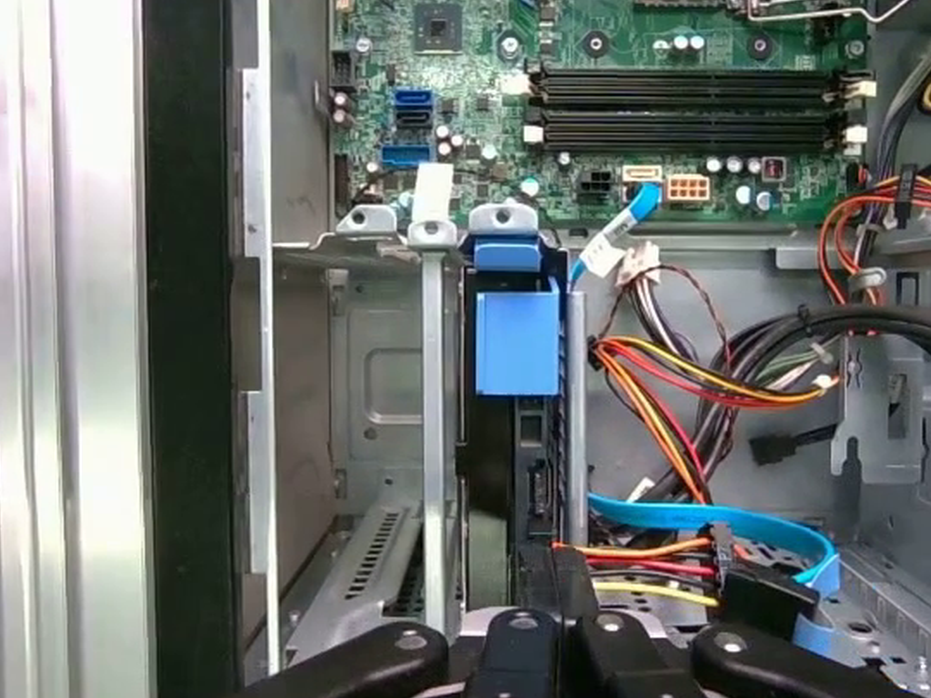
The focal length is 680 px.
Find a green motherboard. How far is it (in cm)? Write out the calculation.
Position in the image: (490, 4)
Edge pixels: (333, 59), (864, 59)
Size in the image = 864 - 333 = 531 px
Actual size ≈ 24.2 cm
Distance from the camera = focal length × actual size / size in the image = 680 × 24.2 / 531 = 31.0 cm
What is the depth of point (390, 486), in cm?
32.8
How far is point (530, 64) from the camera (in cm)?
30.9
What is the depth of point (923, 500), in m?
0.274
